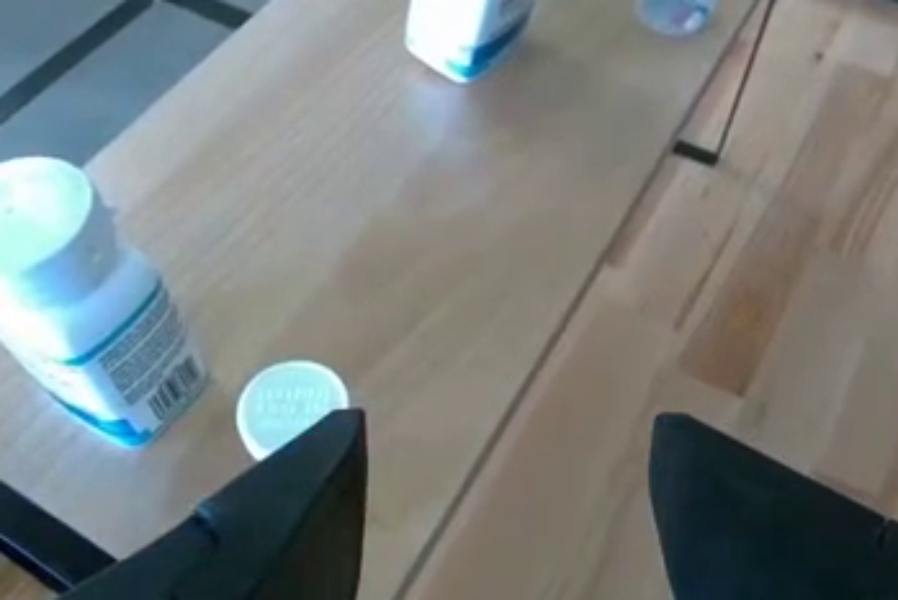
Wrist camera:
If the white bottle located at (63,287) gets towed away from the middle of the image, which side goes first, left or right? left
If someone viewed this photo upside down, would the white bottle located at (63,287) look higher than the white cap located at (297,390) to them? no
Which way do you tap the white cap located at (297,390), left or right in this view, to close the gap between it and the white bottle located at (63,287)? left
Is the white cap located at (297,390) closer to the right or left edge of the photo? left
